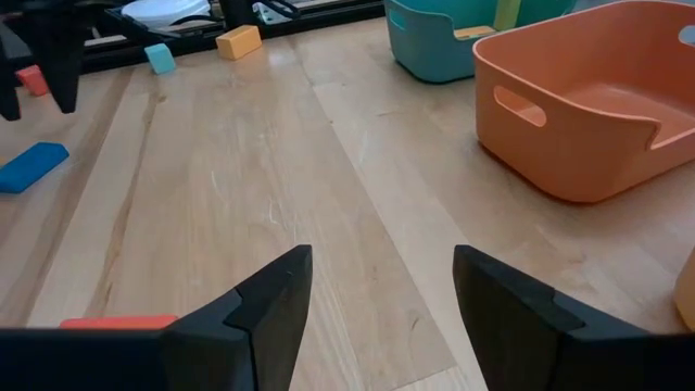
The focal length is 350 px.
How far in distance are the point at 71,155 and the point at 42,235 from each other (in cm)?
11.8

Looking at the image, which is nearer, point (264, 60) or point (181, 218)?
point (181, 218)

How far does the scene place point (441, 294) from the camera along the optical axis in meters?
0.205

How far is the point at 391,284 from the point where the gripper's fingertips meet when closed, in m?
0.111

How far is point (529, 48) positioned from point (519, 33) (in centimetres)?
2.0

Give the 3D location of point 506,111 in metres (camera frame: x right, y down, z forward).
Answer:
(0.112, -0.062, 0.250)

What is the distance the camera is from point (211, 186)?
30.1 centimetres

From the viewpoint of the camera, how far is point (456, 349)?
0.182 m

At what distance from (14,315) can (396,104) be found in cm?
35.0

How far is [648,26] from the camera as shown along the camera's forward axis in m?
0.315

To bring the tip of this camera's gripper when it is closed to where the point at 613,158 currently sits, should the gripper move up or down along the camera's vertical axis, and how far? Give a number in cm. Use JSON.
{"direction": "up", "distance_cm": 4.2}

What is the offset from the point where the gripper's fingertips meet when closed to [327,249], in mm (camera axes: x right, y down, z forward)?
(-26, 16, 130)

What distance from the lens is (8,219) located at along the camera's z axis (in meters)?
0.290

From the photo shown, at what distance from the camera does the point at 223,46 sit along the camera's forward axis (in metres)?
0.509

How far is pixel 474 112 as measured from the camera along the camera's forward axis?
1.151 ft

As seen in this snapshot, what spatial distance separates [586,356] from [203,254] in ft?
0.776

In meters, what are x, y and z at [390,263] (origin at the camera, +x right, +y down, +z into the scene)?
(0.026, 0.042, 0.225)

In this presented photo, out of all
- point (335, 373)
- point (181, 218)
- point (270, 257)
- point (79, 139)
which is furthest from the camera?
point (79, 139)

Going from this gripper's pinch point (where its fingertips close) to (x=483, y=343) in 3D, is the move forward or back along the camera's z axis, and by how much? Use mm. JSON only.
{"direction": "back", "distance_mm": 23}

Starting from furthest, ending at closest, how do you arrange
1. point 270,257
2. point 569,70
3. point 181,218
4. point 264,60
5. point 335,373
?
point 264,60
point 569,70
point 181,218
point 270,257
point 335,373

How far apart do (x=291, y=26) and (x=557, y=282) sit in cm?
54.3

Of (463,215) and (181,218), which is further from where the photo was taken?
(181,218)

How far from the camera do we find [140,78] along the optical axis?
1.623 ft

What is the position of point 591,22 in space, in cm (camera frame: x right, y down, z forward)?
(21.8, -15.9, 31.5)

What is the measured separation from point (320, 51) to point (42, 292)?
42.5 centimetres

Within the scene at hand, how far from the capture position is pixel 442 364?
17.7cm

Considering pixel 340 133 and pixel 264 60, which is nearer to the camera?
pixel 340 133
